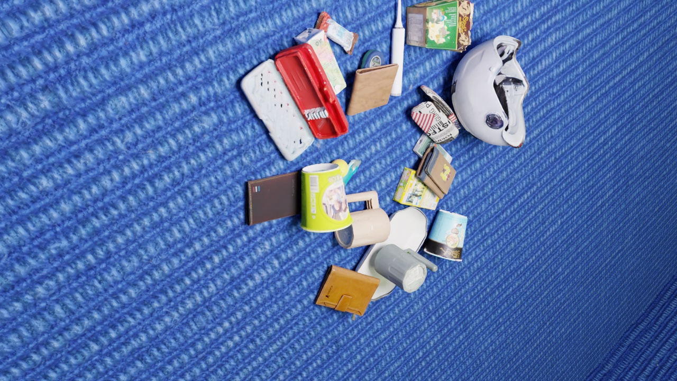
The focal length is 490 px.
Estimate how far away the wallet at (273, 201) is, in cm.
98.0
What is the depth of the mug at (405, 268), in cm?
118.4
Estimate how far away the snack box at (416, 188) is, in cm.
122.7
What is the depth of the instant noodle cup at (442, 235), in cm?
130.8
